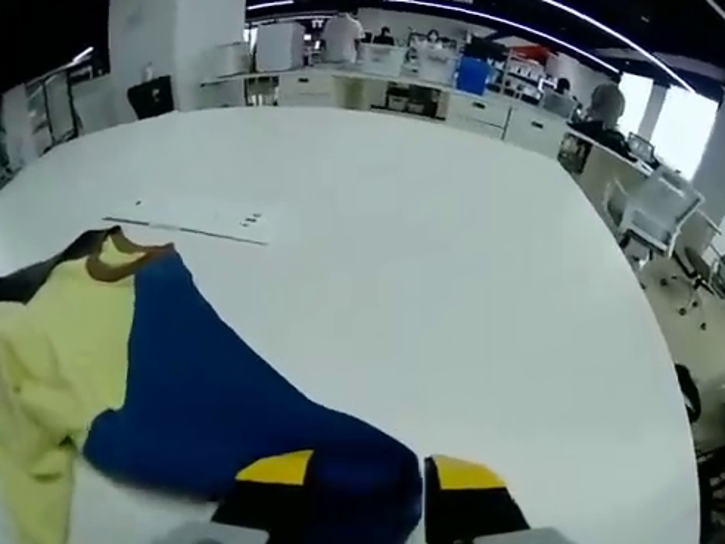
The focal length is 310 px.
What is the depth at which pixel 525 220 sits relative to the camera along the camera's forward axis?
1.216 feet

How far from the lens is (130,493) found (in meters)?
0.108

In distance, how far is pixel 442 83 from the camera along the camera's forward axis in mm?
1816

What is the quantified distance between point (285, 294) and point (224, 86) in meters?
2.920

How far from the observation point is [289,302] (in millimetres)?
231

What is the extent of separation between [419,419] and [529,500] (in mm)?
89

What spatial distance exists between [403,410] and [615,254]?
0.412 m

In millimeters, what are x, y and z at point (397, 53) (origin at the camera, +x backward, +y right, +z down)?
(-1691, 221, -1473)

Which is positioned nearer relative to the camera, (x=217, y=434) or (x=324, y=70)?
(x=217, y=434)

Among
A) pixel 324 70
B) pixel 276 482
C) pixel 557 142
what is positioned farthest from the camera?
pixel 324 70

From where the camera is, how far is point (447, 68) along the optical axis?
5.707 ft

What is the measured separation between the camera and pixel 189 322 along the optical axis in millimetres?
205

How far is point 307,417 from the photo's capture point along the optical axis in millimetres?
158

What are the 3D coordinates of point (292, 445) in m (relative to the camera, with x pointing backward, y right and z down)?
(-0.141, -0.037, 0.090)

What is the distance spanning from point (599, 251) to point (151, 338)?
52.2cm

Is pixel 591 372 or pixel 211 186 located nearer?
pixel 591 372

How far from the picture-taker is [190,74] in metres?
1.959
